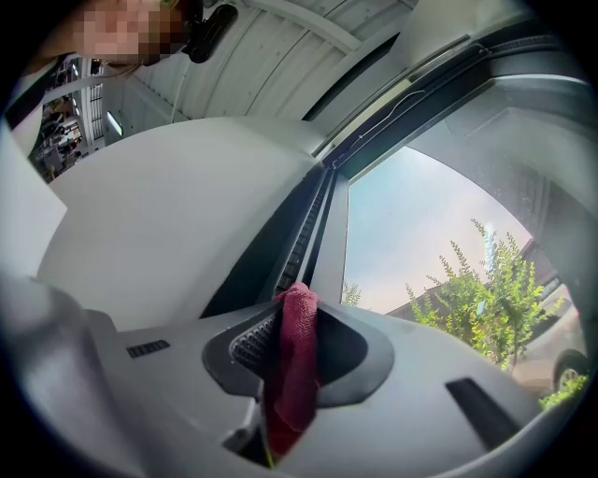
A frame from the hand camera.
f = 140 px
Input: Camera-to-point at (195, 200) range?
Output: 0.141 metres.
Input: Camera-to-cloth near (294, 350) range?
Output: 0.080 metres.
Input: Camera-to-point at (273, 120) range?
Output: 0.412 metres.
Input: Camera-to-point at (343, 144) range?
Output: 0.378 metres.
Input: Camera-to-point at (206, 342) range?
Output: 0.042 metres.
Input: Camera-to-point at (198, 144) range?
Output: 0.169 metres.
